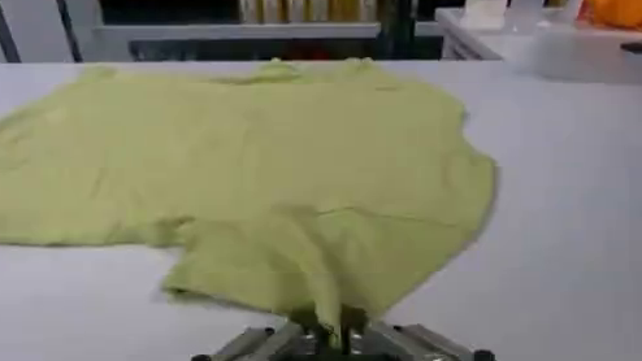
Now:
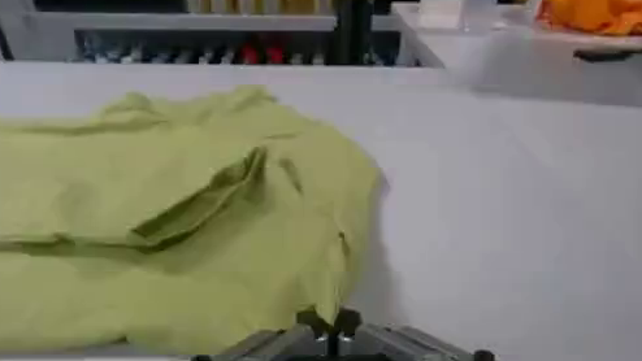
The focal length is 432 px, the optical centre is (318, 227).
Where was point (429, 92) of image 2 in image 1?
[497, 81]
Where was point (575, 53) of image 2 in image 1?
[622, 46]
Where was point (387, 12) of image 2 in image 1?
[431, 17]
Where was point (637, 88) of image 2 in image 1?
out of view
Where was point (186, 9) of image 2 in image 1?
[240, 20]
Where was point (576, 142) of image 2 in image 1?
[639, 116]
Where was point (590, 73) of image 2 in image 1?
[639, 63]
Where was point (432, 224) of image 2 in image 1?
[533, 174]
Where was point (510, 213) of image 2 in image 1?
[596, 167]
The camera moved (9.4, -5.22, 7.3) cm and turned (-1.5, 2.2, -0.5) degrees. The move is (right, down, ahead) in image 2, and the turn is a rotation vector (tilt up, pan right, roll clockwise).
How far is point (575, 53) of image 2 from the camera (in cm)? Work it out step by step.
In image 1: (622, 46)
Lens distortion: small
With the camera's turn undone = (622, 46) rotated by (1.5, -2.2, 0.5) degrees = (603, 40)
Disparity in x = 603 - 575 = 28 px
Pixels from centre = 603 - 318 = 285 px
Depth = (focal length * move right - pixels from centre * move ahead) / disparity = (432 * 9.4 - 285 * 7.3) / 28 = (4060.8 - 2080.5) / 28 = 1980.3 / 28 = 70.7 cm
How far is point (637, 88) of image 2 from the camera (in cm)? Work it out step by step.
In image 1: out of view, so can't triangulate
Depth by eye: about 57.1 cm
